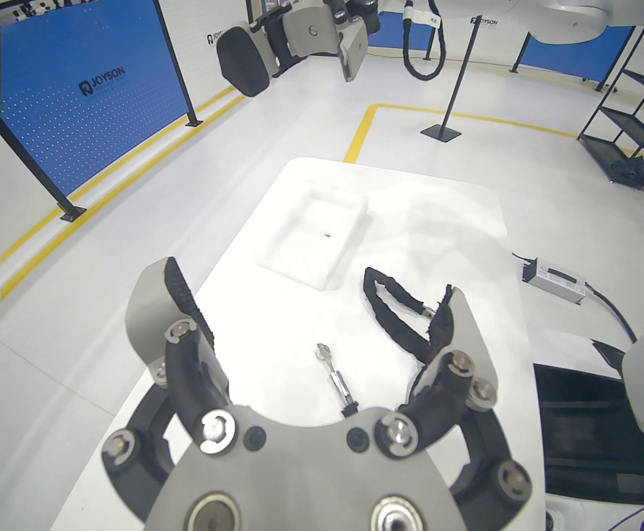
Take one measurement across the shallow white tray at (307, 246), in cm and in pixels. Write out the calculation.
Physical span: about 15.8 cm
Edges: (284, 215), (345, 248)
Span in the image = sqrt((345 - 284)^2 + (248 - 215)^2) = 69 px
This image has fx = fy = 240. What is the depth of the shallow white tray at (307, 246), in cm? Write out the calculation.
Depth = focal length * physical span / span in the image = 240 * 15.8 / 69 = 55.0 cm
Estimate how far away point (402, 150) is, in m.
2.02
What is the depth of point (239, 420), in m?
0.06
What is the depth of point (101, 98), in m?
1.59
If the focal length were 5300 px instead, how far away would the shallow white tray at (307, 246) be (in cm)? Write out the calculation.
Depth = focal length * physical span / span in the image = 5300 * 15.8 / 69 = 1213.6 cm
